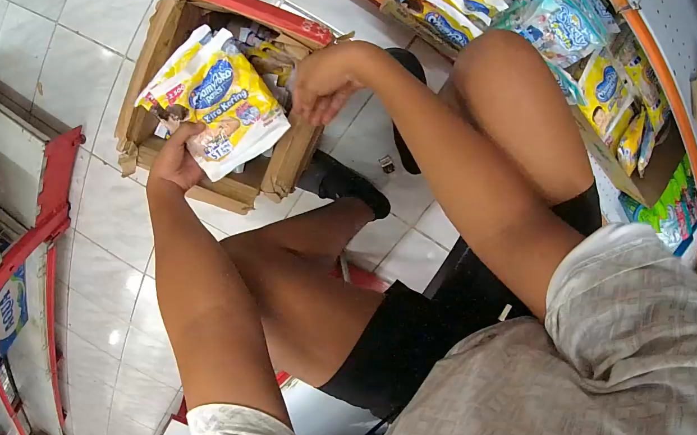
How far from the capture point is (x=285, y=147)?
1.733 feet

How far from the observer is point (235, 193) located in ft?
1.799

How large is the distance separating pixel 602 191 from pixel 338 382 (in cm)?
80.5

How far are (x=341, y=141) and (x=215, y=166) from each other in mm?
416

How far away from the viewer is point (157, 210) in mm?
397

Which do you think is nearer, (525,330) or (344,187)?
(525,330)

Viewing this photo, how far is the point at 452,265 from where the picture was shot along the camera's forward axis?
504 mm

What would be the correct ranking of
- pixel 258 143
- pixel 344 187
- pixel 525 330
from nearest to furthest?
pixel 525 330
pixel 258 143
pixel 344 187

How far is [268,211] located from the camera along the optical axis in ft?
2.986

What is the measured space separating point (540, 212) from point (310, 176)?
1.982 ft

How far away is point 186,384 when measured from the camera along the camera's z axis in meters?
0.243

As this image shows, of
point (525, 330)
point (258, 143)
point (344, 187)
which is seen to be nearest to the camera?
point (525, 330)

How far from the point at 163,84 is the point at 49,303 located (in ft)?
3.408

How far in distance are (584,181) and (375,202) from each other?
0.499m

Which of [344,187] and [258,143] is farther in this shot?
[344,187]

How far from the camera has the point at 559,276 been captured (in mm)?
211

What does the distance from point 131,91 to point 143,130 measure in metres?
0.086

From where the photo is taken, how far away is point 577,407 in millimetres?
143

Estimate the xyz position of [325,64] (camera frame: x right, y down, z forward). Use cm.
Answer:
(-2.4, -17.1, 35.6)

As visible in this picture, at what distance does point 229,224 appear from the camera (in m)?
0.882

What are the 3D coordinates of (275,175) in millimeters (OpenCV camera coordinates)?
(-117, -69, 546)

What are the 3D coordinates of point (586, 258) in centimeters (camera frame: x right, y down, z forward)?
(16.8, 2.7, 20.0)
